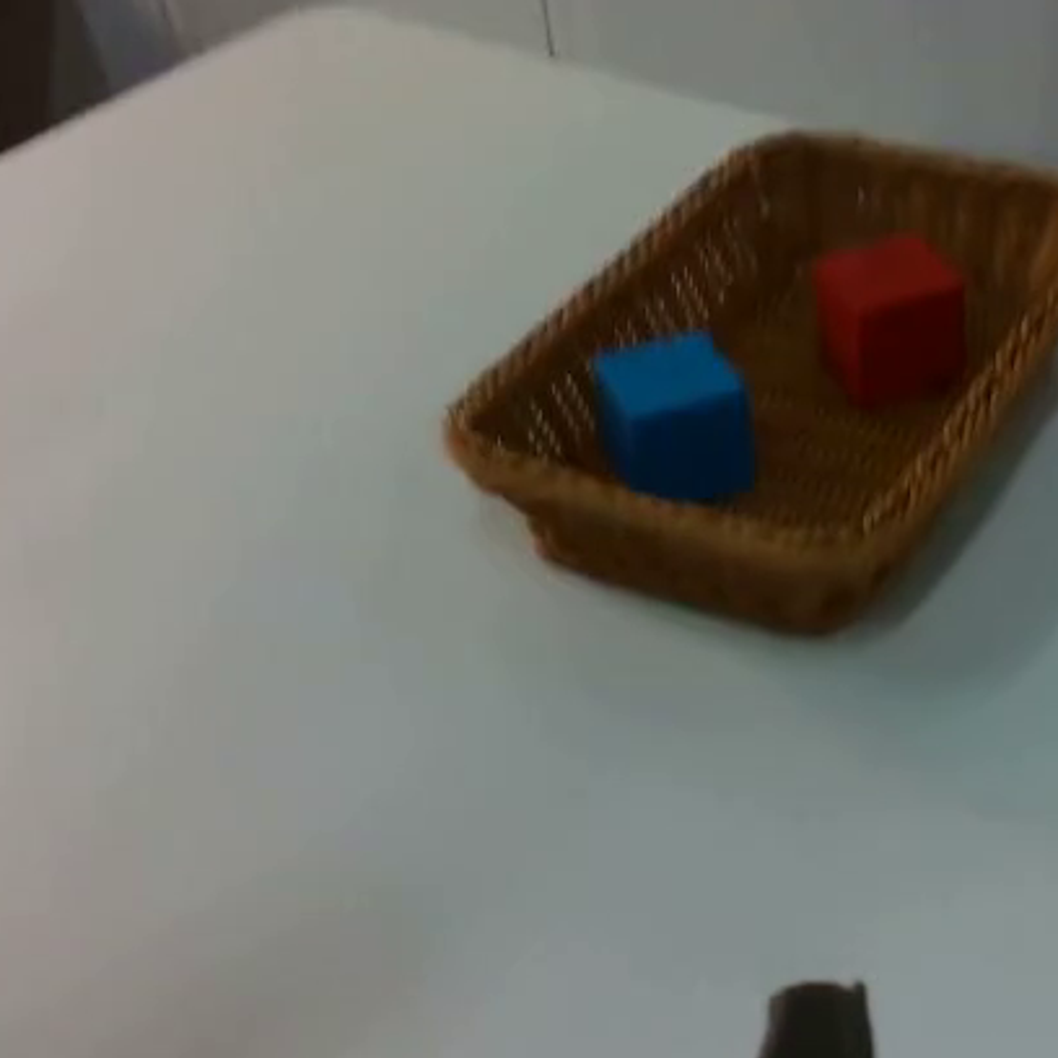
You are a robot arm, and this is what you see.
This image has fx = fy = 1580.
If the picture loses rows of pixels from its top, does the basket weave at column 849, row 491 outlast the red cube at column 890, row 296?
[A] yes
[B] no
[A] yes
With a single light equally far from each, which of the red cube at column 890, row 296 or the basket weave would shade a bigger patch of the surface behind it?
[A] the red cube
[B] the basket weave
[B] the basket weave
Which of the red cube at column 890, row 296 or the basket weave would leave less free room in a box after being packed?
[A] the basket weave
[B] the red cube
[A] the basket weave
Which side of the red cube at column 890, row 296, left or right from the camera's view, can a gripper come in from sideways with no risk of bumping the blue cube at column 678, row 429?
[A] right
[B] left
[A] right
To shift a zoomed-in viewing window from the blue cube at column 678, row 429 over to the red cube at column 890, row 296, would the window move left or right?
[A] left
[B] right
[B] right
